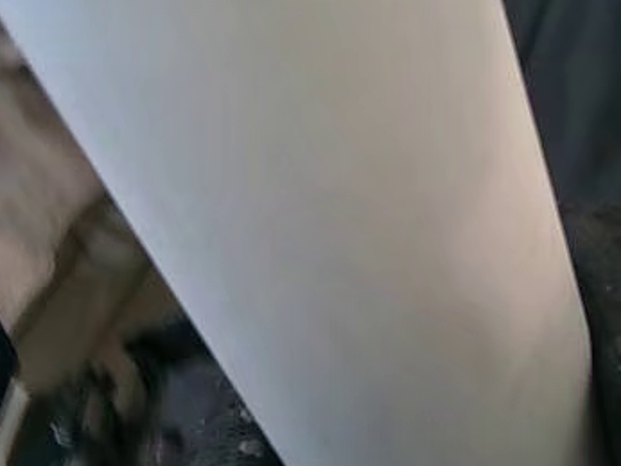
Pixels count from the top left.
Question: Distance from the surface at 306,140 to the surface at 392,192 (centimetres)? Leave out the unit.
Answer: 0.9

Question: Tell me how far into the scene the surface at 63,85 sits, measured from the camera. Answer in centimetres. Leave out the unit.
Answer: 7.1

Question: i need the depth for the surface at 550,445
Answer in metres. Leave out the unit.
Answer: 0.064

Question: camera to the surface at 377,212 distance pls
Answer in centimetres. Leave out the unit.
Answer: 6.5

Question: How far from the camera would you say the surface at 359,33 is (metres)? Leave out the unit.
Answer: 0.064

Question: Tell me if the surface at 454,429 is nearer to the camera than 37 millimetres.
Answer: Nope.

